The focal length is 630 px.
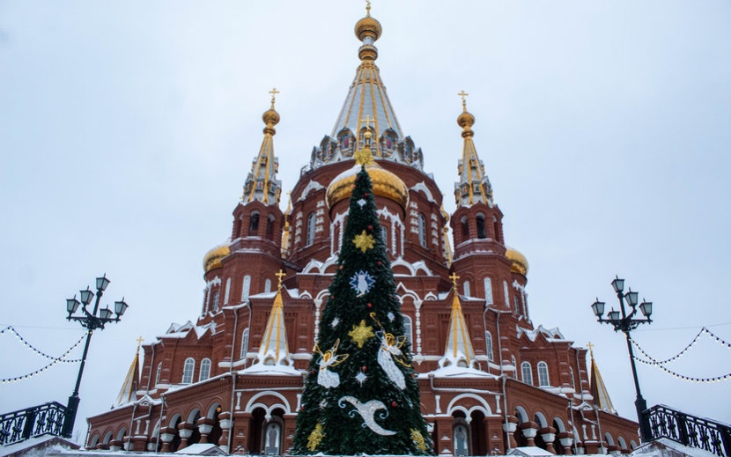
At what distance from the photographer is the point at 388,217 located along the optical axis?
1176 inches

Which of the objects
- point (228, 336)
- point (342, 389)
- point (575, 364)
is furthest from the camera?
point (575, 364)

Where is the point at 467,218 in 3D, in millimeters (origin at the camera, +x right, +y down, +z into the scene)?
(5294, -504, 32906)

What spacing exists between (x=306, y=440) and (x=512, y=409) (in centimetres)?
1357

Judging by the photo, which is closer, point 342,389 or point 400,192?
point 342,389

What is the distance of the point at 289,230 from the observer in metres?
39.6

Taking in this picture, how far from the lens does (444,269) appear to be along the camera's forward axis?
1307 inches

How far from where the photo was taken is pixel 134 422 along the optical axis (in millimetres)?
28031

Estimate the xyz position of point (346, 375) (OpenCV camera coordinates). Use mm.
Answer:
(-350, 2717, 11680)

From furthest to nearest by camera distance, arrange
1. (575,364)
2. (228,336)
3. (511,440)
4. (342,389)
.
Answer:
(575,364) > (228,336) > (511,440) > (342,389)

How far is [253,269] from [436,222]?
36.3 ft

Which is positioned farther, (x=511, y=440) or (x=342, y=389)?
(x=511, y=440)

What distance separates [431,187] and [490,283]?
8.49 meters

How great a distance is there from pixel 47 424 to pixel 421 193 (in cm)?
2558

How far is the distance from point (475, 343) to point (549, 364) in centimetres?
692

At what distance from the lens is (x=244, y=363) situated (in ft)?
85.3

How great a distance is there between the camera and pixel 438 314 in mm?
25859

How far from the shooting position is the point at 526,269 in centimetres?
3806

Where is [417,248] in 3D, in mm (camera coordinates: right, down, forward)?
(2659, 1045, 32625)

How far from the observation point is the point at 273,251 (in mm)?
31938

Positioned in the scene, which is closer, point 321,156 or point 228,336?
point 228,336

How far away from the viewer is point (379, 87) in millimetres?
40562

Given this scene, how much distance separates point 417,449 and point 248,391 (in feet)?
41.4
